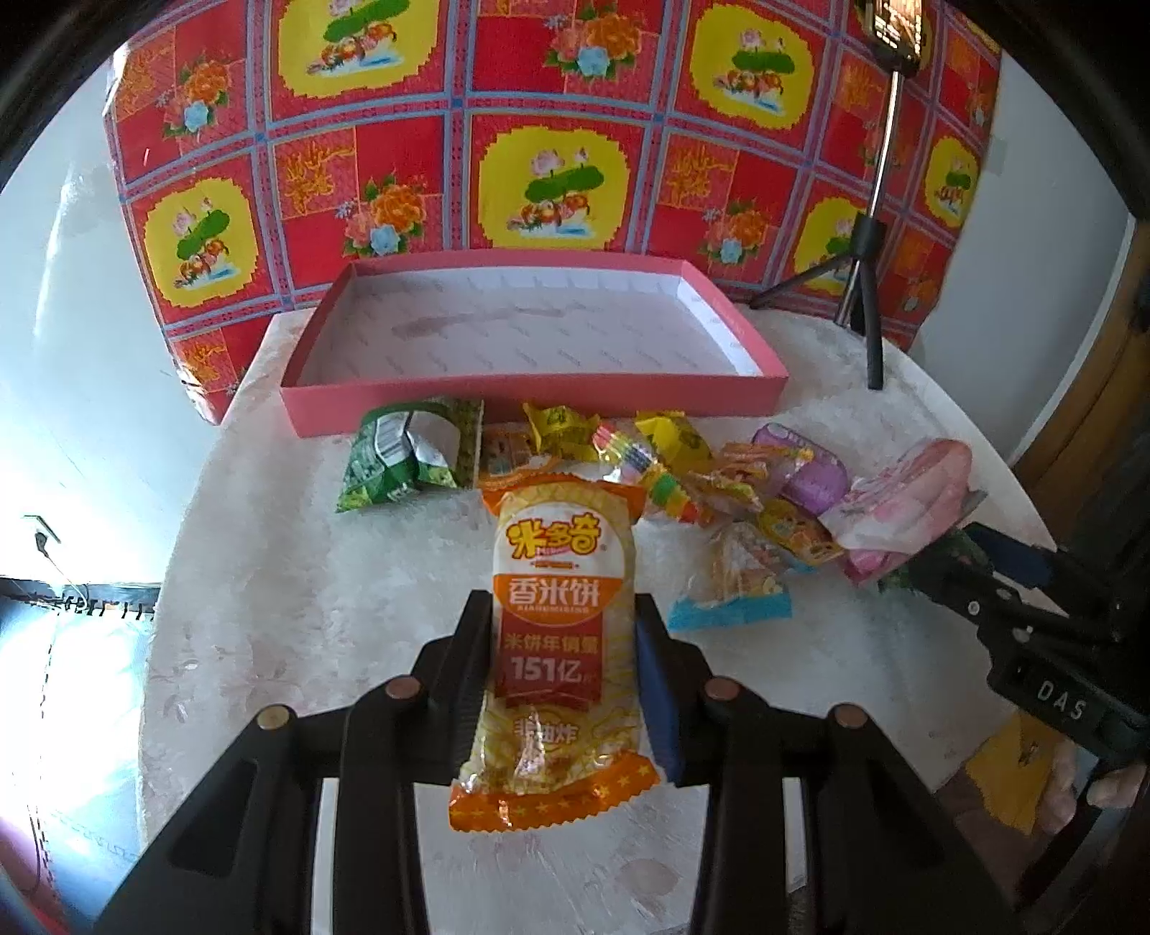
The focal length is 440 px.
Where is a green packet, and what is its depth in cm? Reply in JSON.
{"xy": [409, 446], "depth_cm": 16.5}
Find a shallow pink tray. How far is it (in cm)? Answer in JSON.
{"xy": [593, 332], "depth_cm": 28.8}
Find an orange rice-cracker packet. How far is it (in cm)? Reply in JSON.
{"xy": [557, 735], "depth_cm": 8.9}
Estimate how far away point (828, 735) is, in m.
0.061
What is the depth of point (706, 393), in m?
0.224
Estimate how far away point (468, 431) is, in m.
0.186
